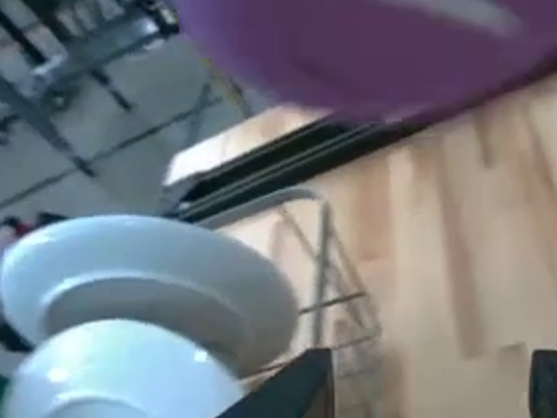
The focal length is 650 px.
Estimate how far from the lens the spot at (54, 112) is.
The camera is 414.9 centimetres from the spot at (54, 112).
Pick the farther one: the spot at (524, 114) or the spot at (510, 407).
The spot at (524, 114) is further.
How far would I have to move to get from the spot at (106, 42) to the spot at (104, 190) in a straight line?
About 91.7 centimetres apart.
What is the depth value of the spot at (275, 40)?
Looks like 26.4 centimetres.
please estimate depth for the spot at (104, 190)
320.2 centimetres.
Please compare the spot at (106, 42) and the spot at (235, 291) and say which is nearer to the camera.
Closer: the spot at (235, 291)
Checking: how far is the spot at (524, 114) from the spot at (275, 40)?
Straight line: 36.7 centimetres.
